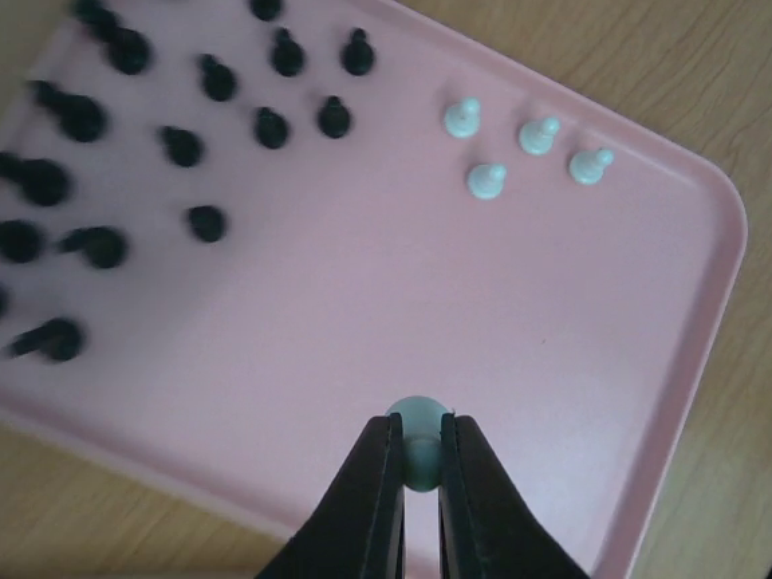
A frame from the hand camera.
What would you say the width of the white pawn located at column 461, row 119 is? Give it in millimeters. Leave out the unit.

16

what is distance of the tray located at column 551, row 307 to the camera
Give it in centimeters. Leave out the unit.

23.6

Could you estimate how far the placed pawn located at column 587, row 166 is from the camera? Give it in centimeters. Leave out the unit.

23.4

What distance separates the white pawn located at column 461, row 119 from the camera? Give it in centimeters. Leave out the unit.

23.0

